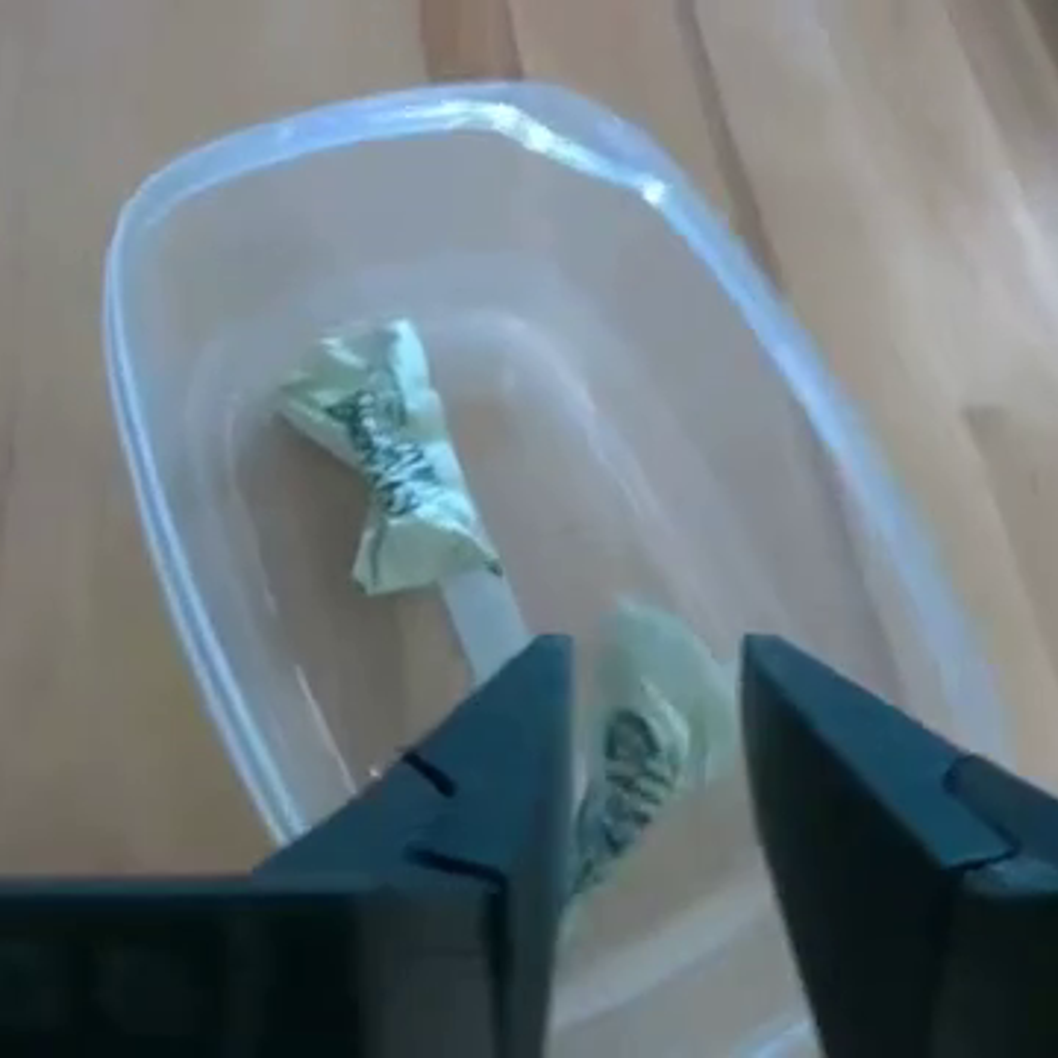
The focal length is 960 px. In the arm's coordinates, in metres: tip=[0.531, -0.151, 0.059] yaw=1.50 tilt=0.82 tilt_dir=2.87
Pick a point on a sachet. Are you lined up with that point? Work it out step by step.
Sachet: at (633, 747)
Where the gripper would land if lowered vertically: (579, 773)
Gap right in the image ≈ 0.009 m
Gap up in the image ≈ 0.004 m
Image right, in the arm's axes = (cos(yaw), sin(yaw)) = (cos(1.50), sin(1.50)) = (0.071, 0.997)
Image up, in the arm's axes = (-sin(yaw), cos(yaw)) = (-0.997, 0.071)
Move = gap right × image right + gap up × image up = 0.009 × (0.071, 0.997) + 0.004 × (-0.997, 0.071) = (-0.003, 0.009) m
Goal = tip + move = (0.531, -0.151) + (-0.003, 0.009) = (0.528, -0.142) m
Distance to move = √((-0.003)² + 0.009²) = 0.009 m
Lined up (within 0.02 m)? 0.009 < 0.02, so yes
